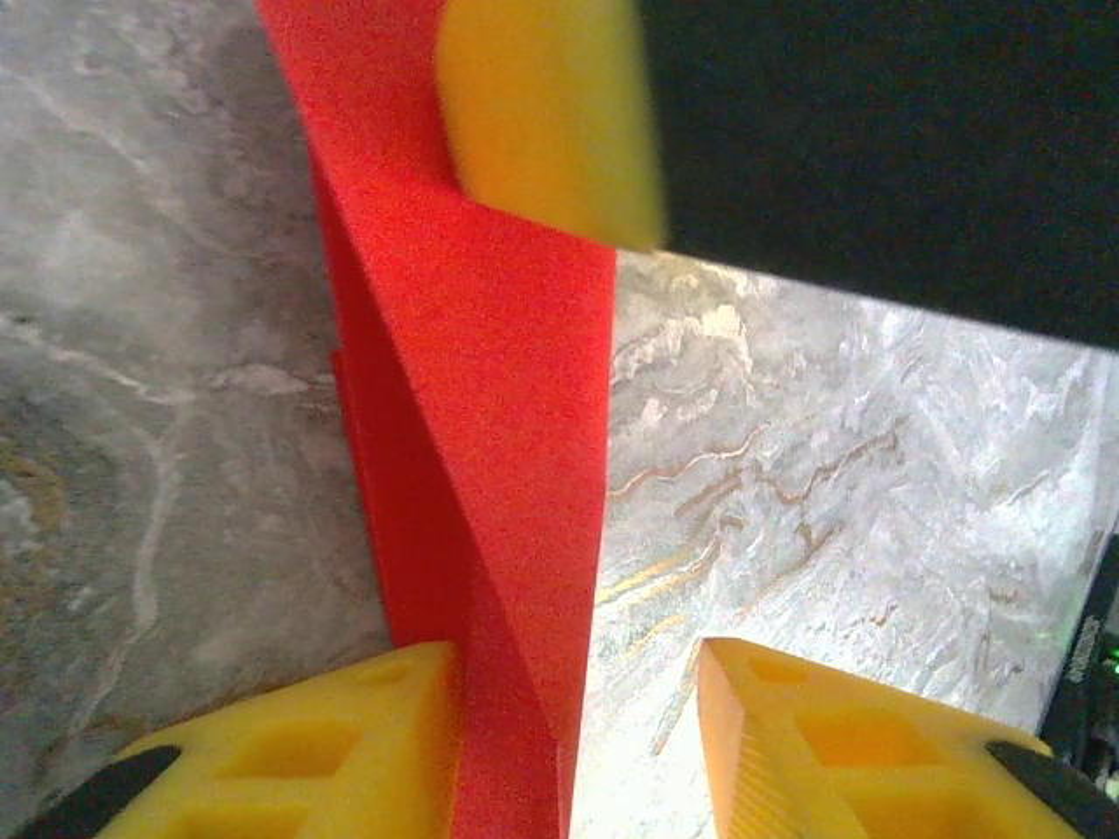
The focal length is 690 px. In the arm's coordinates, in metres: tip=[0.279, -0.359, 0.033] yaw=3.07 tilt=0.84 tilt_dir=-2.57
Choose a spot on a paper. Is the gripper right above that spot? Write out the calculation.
Paper: pixel (490, 437)
Where the gripper would land: (538, 662)
Gap right in the picture ≈ -0.013 m
Gap up in the picture ≈ 0.032 m
Picture right, in the arm's axes = (cos(yaw), sin(yaw)) = (cos(3.07), sin(3.07)) = (-0.997, 0.072)
Picture up, in the arm's axes = (-sin(yaw), cos(yaw)) = (-0.072, -0.997)
Move = gap right × picture right + gap up × picture up = -0.013 × (-0.997, 0.072) + 0.032 × (-0.072, -0.997) = (0.011, -0.033) m
Target = tip + move = (0.279, -0.359) + (0.011, -0.033) = (0.290, -0.392) m
Length of the move = √(0.011² + (-0.033)²) = 0.035 m
Lined up (within 0.02 m)? 0.035 ≥ 0.02, so no
